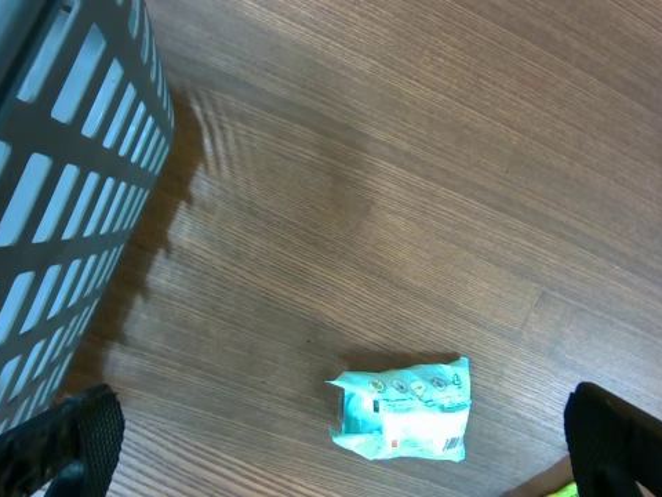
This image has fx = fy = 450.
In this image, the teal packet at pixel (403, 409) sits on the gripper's right.
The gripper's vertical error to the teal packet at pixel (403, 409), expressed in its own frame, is 6.6 in down.
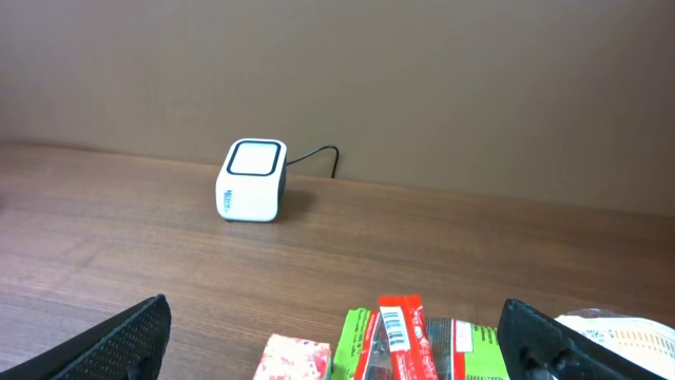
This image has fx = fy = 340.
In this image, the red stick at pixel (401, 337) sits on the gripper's right.
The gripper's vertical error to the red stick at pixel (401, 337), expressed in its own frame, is 5.0 in down.
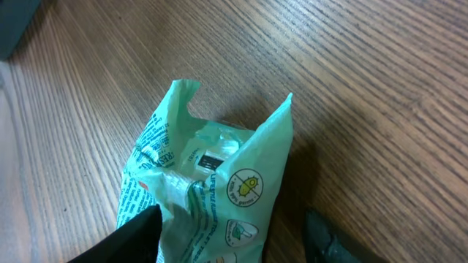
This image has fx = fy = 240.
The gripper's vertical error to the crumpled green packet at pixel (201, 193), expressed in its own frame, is 0.8 in up.
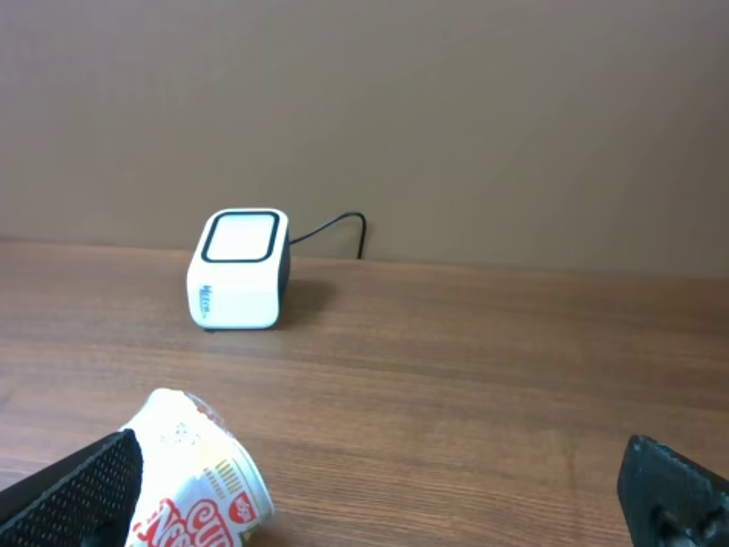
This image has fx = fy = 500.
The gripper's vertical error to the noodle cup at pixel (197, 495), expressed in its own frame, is 4.4 in down.
